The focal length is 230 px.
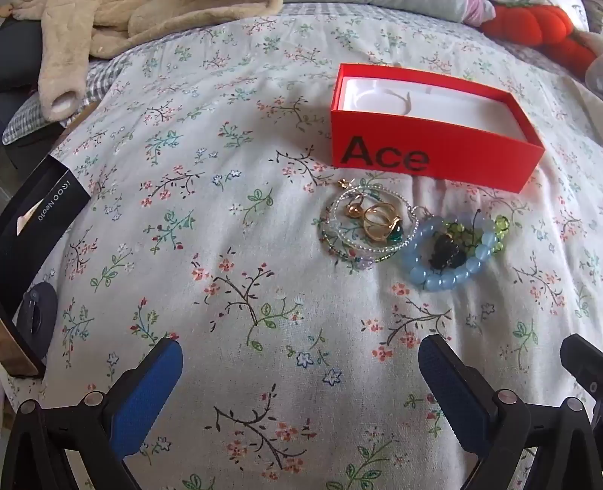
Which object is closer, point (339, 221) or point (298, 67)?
point (339, 221)

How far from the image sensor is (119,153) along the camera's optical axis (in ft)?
0.847

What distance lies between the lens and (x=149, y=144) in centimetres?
25.5

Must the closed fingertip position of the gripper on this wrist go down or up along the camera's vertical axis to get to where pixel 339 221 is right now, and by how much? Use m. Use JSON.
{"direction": "up", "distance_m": 0.057}

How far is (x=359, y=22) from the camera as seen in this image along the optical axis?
35.6cm

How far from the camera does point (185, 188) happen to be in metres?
0.215

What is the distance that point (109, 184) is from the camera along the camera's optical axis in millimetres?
233

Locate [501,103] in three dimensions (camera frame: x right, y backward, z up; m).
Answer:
(0.201, -0.194, 0.152)

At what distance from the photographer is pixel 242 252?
7.32 inches

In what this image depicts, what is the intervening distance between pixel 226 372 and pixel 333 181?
0.161 meters

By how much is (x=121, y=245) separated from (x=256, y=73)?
305 millimetres

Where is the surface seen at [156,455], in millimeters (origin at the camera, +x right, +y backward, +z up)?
(-85, -112, -117)

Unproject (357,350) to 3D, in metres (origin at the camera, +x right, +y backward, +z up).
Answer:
(0.030, -0.145, -0.054)

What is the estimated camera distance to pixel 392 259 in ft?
0.586

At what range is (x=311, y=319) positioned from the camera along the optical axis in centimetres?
15.7

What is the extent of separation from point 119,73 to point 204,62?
0.837 feet

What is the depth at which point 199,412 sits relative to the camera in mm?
128

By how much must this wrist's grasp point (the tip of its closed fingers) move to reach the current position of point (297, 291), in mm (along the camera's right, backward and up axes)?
(-3, -38, 12)

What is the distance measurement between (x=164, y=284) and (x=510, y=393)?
0.195 meters

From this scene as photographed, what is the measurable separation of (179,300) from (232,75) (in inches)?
13.51

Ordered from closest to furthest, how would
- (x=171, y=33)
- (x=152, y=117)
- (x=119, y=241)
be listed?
(x=119, y=241) → (x=152, y=117) → (x=171, y=33)

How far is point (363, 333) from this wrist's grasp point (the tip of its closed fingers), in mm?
42

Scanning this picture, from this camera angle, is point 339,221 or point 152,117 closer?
point 339,221

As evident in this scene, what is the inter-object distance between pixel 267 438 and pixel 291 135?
24.2 centimetres

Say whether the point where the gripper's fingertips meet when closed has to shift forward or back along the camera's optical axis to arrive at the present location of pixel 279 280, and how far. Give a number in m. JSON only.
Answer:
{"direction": "forward", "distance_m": 0.043}

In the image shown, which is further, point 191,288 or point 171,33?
point 171,33

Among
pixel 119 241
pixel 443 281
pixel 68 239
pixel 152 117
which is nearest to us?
pixel 443 281
